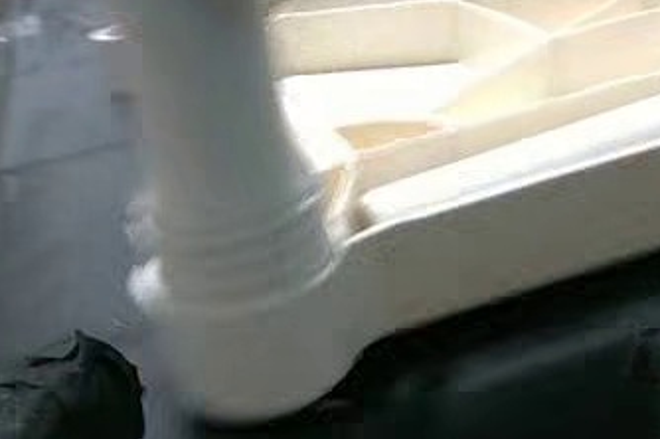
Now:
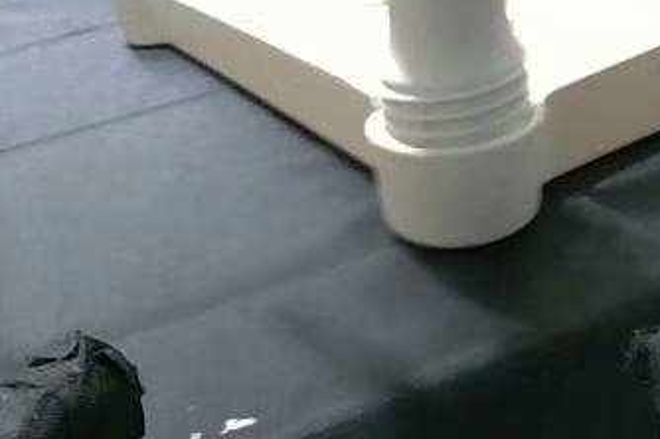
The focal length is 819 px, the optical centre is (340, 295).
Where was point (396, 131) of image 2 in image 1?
moved
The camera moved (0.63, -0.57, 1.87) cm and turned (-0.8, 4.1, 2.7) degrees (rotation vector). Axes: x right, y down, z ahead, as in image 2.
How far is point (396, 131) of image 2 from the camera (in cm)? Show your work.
Same point in image 1: it moved, so can't triangulate
Depth ≈ 24.1 cm
